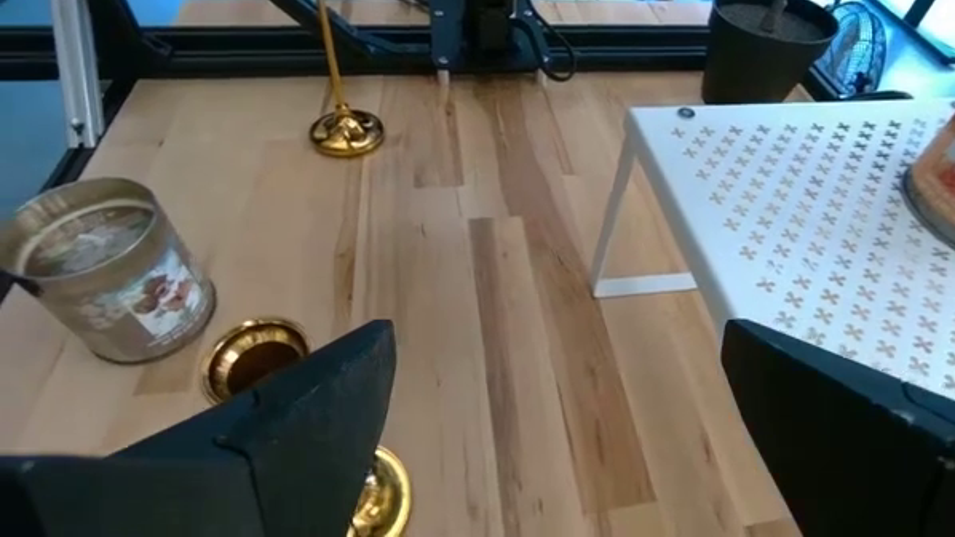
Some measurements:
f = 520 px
If this photo were rotated a quarter turn clockwise, which part would the candle jar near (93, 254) end up in, top or bottom?
top
To drag the candle jar toward the middle of the image, which side of it do you hold, left or right?
right
To spot the gold holder near (264, 344) near the end of an edge-to-edge sweep of the photo, should the sweep begin at the right or left edge?
right
